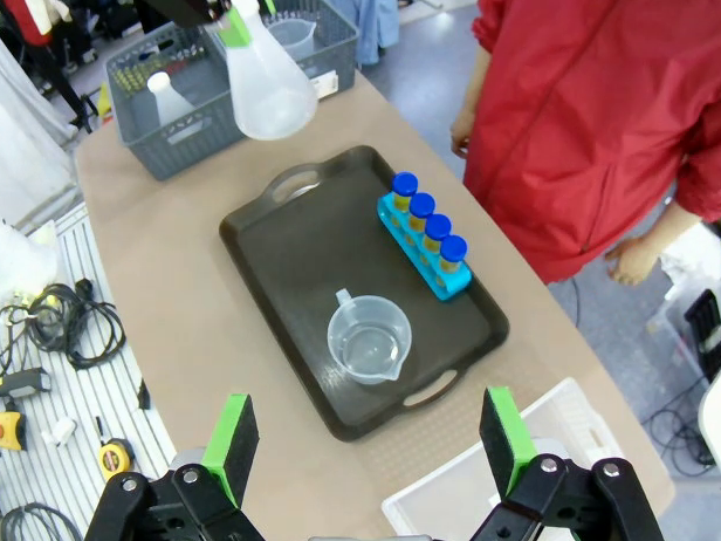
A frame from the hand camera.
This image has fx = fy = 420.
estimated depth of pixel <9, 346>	27 inches
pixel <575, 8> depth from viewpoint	17 inches
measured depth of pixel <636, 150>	19 inches
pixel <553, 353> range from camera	23 inches
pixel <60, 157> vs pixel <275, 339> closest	Pixel <275, 339>
